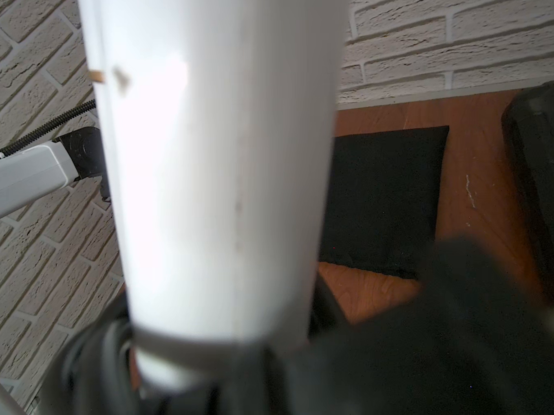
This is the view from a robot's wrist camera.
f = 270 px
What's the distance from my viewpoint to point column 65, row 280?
Approx. 56.3 centimeters
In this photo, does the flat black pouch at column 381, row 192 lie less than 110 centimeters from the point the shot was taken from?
Yep
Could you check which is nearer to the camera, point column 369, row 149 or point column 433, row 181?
Point column 433, row 181
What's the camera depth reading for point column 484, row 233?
Approx. 38.6 centimeters
